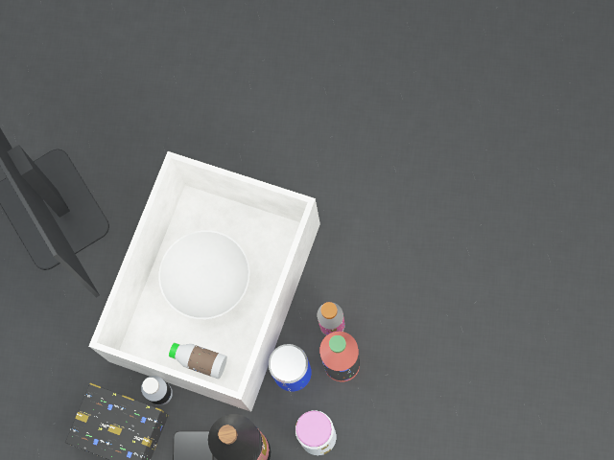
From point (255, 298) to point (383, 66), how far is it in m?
0.557

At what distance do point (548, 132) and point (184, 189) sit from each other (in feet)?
2.456

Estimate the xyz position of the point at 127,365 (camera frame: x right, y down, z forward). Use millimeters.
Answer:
(-346, 261, 2339)

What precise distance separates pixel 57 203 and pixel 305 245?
50.3cm

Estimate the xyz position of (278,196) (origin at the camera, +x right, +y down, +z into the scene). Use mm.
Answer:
(-54, -63, 2322)

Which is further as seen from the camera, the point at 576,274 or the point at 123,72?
the point at 123,72

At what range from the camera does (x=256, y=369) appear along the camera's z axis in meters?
2.254

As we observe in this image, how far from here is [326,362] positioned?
221.4 cm

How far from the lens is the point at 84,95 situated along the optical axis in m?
2.561

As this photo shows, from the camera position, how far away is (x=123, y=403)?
2.297 metres

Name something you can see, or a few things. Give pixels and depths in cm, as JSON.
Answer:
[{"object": "bottle", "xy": [199, 358], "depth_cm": 233.8}, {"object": "box", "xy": [116, 425], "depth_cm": 228.6}]

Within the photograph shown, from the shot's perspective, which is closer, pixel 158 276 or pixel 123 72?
pixel 158 276

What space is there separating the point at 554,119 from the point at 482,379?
21.95 inches

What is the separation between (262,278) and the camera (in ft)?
7.950

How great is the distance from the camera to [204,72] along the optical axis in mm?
2557

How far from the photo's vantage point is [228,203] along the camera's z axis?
8.106ft

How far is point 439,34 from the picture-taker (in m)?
2.546
